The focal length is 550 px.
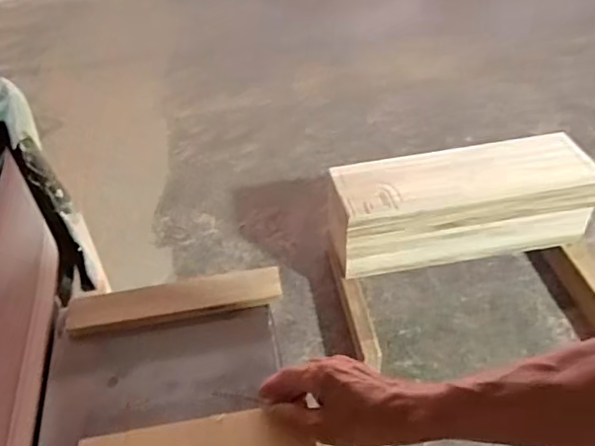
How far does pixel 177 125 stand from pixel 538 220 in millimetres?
1330

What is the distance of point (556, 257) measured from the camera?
1622mm

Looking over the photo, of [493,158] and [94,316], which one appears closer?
[94,316]

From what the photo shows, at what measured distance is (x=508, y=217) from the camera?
4.826 feet

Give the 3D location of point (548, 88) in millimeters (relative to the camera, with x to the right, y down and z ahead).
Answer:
(934, -504, 2124)

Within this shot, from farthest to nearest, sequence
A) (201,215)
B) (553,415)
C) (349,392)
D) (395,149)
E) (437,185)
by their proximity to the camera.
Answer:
(395,149) → (201,215) → (437,185) → (349,392) → (553,415)

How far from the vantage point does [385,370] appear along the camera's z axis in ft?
4.719

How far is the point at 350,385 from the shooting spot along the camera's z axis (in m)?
0.466

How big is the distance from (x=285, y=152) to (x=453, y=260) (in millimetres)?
830

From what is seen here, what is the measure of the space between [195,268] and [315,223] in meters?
0.423

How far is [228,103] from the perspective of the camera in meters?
2.301

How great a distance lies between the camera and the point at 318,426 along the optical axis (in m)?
0.465

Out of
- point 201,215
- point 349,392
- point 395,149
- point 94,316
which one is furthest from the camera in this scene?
point 395,149

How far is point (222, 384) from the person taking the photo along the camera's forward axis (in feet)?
1.865

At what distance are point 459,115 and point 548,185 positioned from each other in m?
0.781

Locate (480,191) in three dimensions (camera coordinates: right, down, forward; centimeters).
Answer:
(46.5, -8.0, 144.3)

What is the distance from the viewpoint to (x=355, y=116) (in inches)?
86.38

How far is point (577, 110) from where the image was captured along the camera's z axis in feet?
6.640

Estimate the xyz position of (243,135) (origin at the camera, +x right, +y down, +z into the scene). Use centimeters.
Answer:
(-21.7, -34.8, 219.1)

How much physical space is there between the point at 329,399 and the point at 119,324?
0.888 feet

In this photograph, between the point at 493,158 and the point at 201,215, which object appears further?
the point at 201,215

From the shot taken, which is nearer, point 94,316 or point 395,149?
point 94,316

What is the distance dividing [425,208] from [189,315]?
92.3 cm
